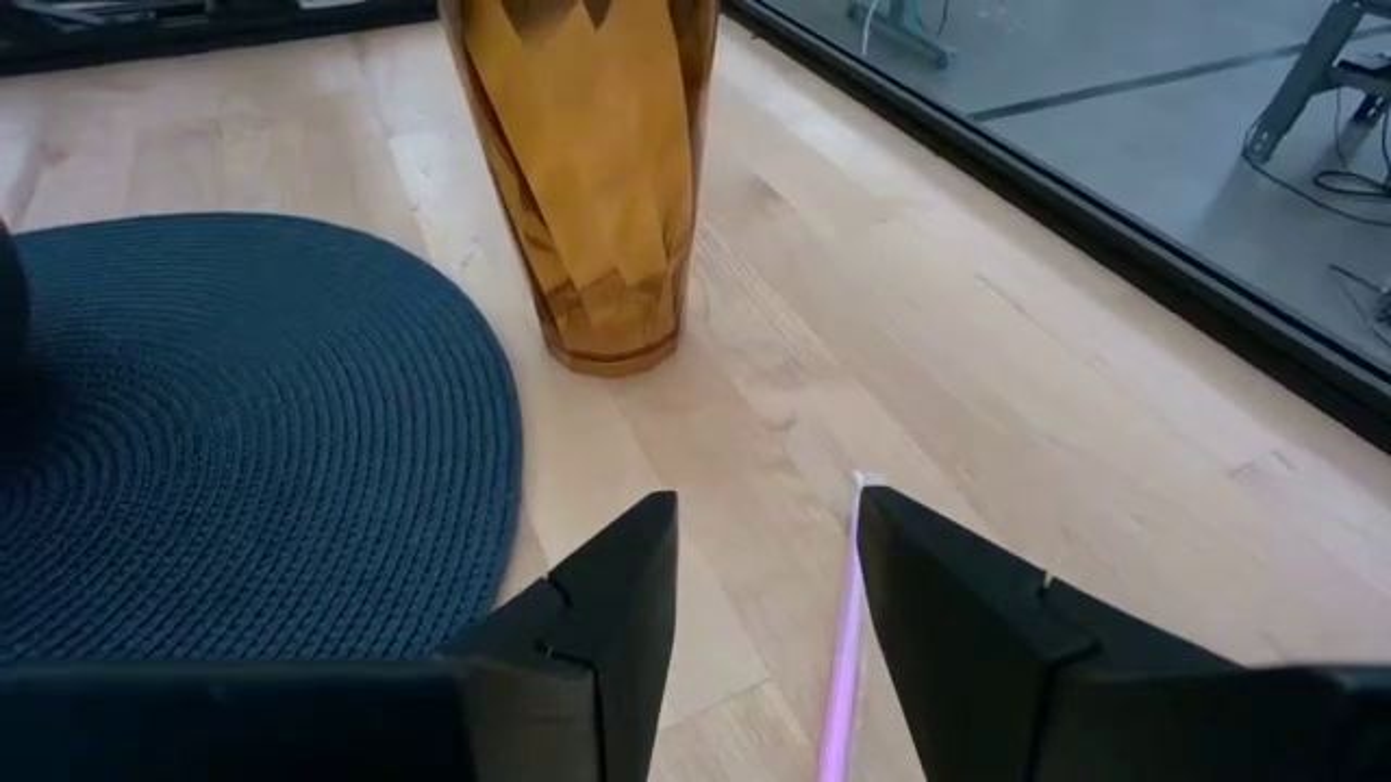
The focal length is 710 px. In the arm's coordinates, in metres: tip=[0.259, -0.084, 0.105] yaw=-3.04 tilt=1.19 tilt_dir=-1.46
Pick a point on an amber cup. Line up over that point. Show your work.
Amber cup: pixel (581, 72)
Spot straight below the gripper: (745, 770)
Error right in the image ≈ -0.041 m
Error up in the image ≈ 0.136 m
Image right, in the arm's axes = (cos(yaw), sin(yaw)) = (cos(-3.04), sin(-3.04)) = (-0.995, -0.101)
Image up, in the arm's axes = (-sin(yaw), cos(yaw)) = (0.101, -0.995)
Move = error right × image right + error up × image up = -0.041 × (-0.995, -0.101) + 0.136 × (0.101, -0.995) = (0.055, -0.131) m
New position = tip + move = (0.259, -0.084) + (0.055, -0.131) = (0.314, -0.215) m
Distance to move = √(0.055² + (-0.131)²) = 0.142 m
Lined up before the move (within 0.02 m)? 0.142 ≥ 0.02, so no
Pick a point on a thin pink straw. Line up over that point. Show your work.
Thin pink straw: pixel (837, 728)
Spot straight below the gripper: (745, 770)
Error right in the image ≈ 0.026 m
Error up in the image ≈ 0.010 m
Image right, in the arm's axes = (cos(yaw), sin(yaw)) = (cos(-3.04), sin(-3.04)) = (-0.995, -0.101)
Image up, in the arm's axes = (-sin(yaw), cos(yaw)) = (0.101, -0.995)
Move = error right × image right + error up × image up = 0.026 × (-0.995, -0.101) + 0.010 × (0.101, -0.995) = (-0.025, -0.013) m
New position = tip + move = (0.259, -0.084) + (-0.025, -0.013) = (0.234, -0.097) m
Distance to move = √((-0.025)² + (-0.013)²) = 0.028 m
Lined up before the move (within 0.02 m)? 0.028 ≥ 0.02, so no
